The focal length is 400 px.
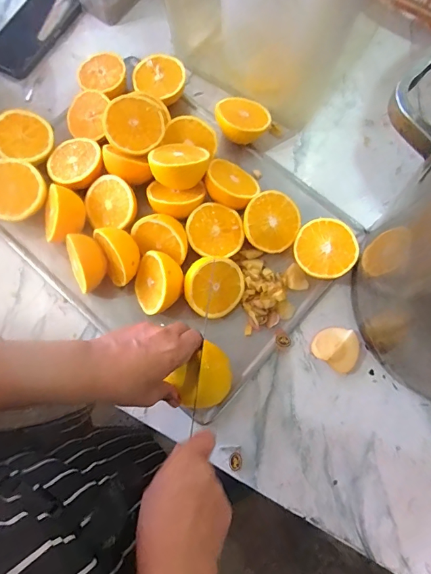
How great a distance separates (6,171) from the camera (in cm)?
51.3

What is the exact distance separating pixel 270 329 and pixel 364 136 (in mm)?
328

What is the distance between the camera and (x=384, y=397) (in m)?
0.475

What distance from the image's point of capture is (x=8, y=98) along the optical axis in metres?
0.612

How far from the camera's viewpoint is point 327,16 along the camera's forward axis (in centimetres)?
53.7

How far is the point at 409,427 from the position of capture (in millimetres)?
468

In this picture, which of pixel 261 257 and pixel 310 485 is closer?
pixel 310 485

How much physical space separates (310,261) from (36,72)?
20.48 inches

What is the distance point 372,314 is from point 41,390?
0.363m

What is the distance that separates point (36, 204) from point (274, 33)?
1.351 feet

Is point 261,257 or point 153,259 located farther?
point 261,257

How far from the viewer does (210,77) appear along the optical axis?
0.634m

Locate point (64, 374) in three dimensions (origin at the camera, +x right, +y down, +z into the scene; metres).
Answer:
(-0.129, 0.074, 0.336)

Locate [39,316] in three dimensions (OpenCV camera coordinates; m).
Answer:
(-0.234, 0.039, 0.525)

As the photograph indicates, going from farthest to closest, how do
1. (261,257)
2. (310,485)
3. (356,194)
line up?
(356,194) → (261,257) → (310,485)

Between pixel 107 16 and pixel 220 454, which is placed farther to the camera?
pixel 107 16

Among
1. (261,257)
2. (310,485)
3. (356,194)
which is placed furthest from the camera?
(356,194)

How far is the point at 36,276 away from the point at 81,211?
0.345 feet

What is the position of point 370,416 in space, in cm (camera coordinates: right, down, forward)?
(18.4, 15.4, 47.0)

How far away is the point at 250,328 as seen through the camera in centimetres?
49.6

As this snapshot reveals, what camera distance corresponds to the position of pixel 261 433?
472mm

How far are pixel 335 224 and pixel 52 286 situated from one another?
371 millimetres

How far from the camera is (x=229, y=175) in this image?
0.520 m
